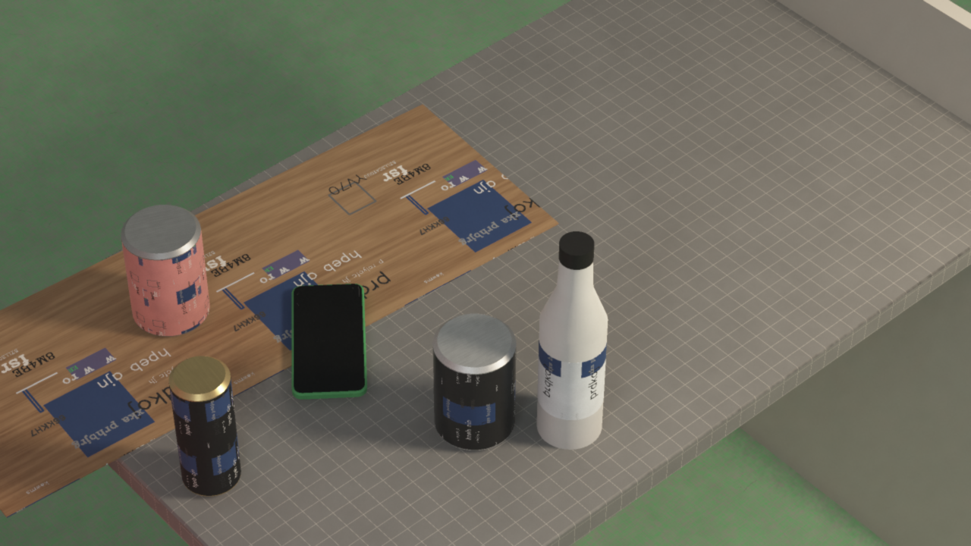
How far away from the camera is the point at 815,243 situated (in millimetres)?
2308

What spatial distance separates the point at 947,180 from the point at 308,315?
0.672 meters

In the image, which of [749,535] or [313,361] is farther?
[749,535]

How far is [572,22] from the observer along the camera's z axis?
255.7cm

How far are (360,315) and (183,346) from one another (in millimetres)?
170

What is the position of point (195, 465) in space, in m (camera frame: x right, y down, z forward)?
(-0.255, 0.169, 2.042)

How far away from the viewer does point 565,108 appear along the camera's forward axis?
245.3 cm

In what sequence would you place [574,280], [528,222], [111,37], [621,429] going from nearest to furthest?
[574,280], [621,429], [528,222], [111,37]

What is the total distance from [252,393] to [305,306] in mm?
113

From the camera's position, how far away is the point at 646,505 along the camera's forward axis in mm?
2969

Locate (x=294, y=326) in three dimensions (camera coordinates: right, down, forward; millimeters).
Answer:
(-181, 51, 2211)

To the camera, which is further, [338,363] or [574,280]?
[338,363]

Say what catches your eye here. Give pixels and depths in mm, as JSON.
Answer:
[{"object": "phone", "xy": [328, 341], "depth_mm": 2197}, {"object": "can", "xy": [474, 381], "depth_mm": 2043}]

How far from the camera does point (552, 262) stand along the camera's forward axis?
228.8 centimetres

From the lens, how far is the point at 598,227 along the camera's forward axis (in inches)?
91.46

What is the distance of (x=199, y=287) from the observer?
2187mm

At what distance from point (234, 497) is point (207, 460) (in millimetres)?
56

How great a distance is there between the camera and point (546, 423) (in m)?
2.104
